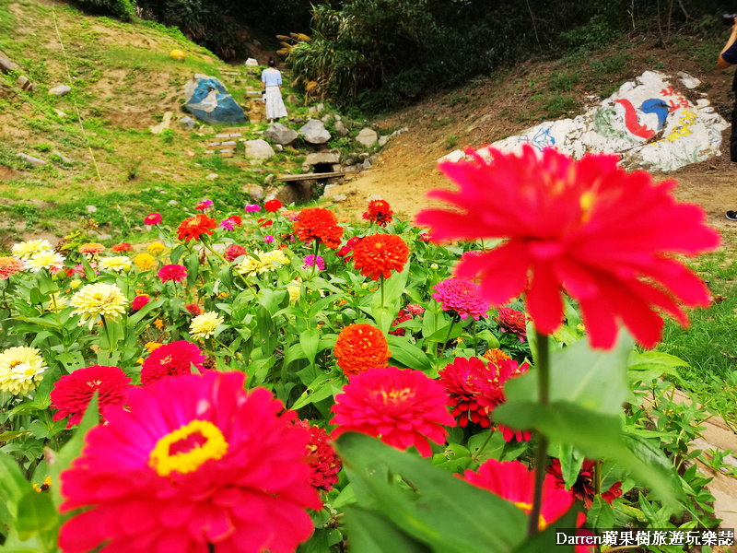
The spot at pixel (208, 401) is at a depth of 160 millimeters.
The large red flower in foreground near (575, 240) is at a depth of 146 millimeters.
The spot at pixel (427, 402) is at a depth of 187 millimeters.
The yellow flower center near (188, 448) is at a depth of 155 millimeters.
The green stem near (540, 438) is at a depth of 147 millimeters.
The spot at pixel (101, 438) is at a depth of 153 millimeters.
